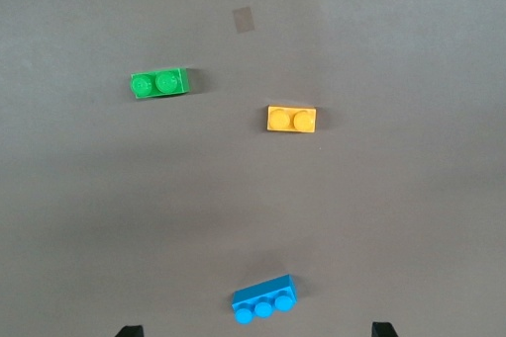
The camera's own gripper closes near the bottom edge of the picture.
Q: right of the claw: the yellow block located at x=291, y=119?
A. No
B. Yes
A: B. Yes
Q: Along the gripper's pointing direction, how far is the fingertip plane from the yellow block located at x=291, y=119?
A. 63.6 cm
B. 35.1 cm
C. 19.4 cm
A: B. 35.1 cm
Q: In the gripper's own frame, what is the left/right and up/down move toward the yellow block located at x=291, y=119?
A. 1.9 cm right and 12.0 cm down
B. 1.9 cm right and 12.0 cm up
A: B. 1.9 cm right and 12.0 cm up
